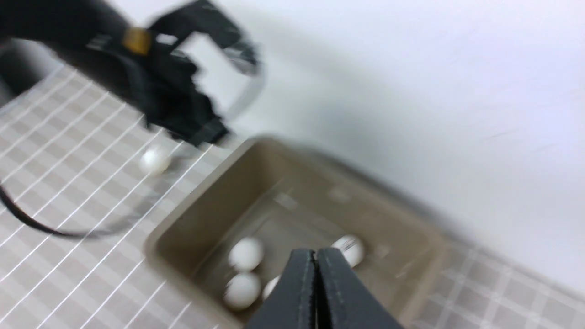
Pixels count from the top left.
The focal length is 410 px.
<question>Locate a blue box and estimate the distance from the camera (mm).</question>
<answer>No blue box visible</answer>
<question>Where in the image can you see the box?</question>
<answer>192,214</answer>
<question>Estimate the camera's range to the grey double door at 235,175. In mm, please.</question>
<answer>Not visible</answer>
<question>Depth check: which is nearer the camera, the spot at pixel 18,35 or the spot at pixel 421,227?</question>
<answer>The spot at pixel 18,35</answer>
